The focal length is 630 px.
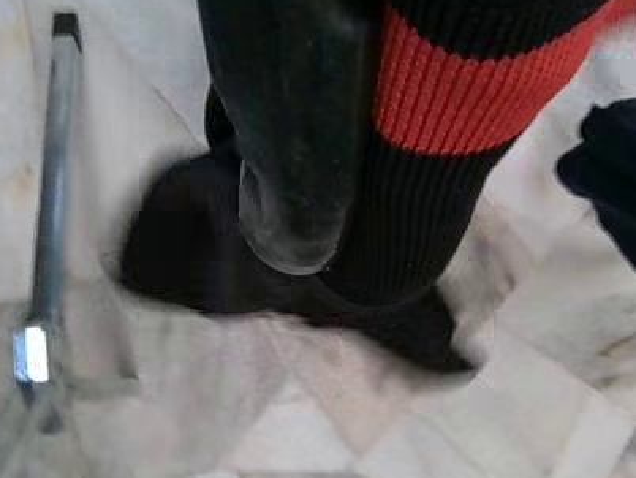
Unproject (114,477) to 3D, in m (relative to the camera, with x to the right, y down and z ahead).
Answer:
(-0.274, 0.321, 0.833)

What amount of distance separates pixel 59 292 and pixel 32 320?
46 mm

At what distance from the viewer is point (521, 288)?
0.835 metres

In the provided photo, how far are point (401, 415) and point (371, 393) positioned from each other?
0.202 ft

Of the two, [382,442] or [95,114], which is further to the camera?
[382,442]

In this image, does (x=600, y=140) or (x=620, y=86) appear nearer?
(x=600, y=140)

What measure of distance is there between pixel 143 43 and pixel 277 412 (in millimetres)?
480

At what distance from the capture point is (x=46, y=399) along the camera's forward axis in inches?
15.99

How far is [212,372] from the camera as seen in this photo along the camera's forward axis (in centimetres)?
80.4

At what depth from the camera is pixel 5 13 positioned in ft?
2.098

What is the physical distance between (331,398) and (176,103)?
0.425m

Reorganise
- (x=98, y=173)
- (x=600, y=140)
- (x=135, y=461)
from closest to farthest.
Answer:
(x=600, y=140) → (x=98, y=173) → (x=135, y=461)

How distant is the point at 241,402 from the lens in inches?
32.47

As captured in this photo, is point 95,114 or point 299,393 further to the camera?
point 299,393

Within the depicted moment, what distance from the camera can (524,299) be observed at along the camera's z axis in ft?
2.762

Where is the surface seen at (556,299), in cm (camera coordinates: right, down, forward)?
(32.8, 8.3, 85.2)

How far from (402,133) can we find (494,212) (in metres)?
0.760

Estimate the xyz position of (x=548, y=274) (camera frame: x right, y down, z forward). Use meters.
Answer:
(0.310, 0.048, 0.835)

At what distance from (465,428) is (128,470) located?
1.568 feet

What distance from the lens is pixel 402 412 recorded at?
87.0cm

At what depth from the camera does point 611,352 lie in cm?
90.2

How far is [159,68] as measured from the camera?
0.673m

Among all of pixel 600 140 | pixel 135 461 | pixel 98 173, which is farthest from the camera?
pixel 135 461
